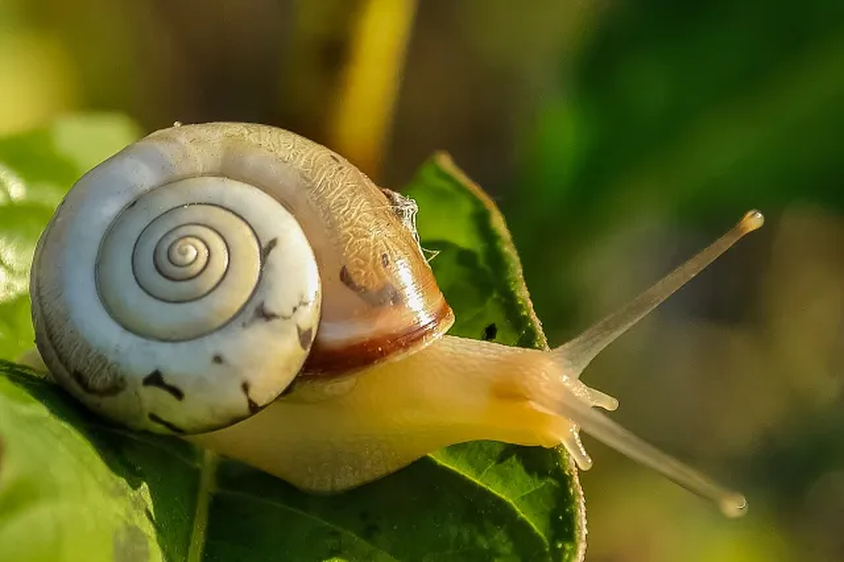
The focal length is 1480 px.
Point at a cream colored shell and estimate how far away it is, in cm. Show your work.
Position in the image: (224, 277)
Edge pixels: (34, 301), (418, 249)
Apparent size = √((418 − 34)² + (301 − 249)²) = 388 px
Actual size ≈ 1.3 cm
Depth = focal length × actual size ÷ apparent size = 1480 × 1.3 ÷ 388 = 5.0 cm
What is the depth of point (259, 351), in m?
0.049
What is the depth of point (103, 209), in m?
0.050
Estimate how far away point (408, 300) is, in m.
0.051
